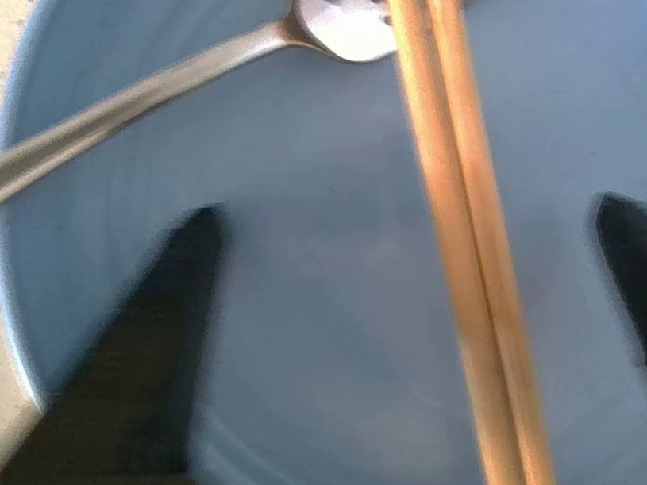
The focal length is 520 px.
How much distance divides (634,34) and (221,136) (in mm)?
110

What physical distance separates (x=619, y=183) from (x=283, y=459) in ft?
0.376

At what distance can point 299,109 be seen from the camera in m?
0.129

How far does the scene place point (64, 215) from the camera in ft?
0.390

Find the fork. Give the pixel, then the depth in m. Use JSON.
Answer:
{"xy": [97, 124], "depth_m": 0.115}

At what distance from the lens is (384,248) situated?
0.133 meters

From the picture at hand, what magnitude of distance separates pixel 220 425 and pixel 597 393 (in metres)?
0.099

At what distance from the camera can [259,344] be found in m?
0.132

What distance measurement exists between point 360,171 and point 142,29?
0.060 m

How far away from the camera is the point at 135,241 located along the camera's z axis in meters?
0.127

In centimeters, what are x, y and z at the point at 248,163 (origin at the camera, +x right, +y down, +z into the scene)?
(-1.9, -2.0, 13.0)

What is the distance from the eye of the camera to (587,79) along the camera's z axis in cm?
13.1

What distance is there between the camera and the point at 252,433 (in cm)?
12.8

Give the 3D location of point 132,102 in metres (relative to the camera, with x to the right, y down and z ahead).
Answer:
(-0.042, -0.031, 0.117)

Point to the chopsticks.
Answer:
(467, 255)

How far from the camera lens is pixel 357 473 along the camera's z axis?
5.06 inches
